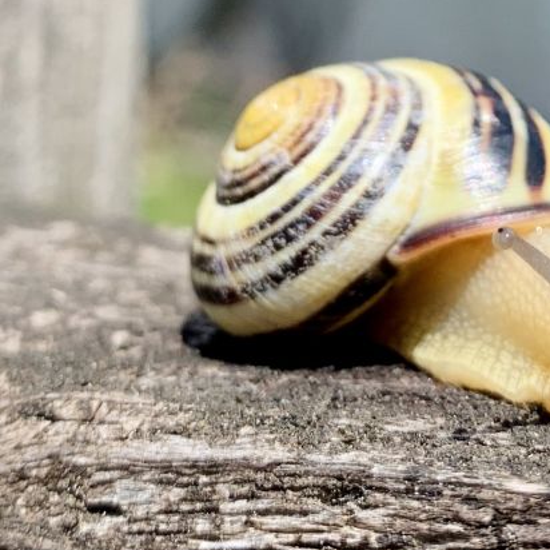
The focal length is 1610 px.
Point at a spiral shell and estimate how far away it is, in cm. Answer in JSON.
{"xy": [367, 188], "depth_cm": 8.0}
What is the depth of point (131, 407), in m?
0.07
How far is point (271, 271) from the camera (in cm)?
8.0
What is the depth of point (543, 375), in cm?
7.6
